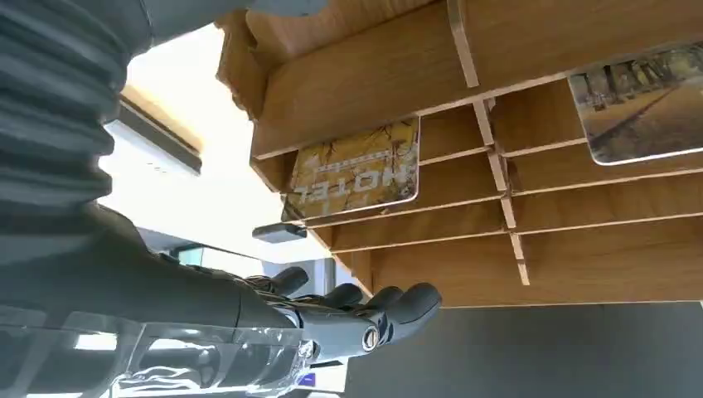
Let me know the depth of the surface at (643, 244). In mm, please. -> 188
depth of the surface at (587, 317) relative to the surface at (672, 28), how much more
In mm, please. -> 164
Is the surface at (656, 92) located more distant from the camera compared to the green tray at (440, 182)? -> no green tray visible
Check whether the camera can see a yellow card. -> yes
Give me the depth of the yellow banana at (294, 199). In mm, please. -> not in this picture
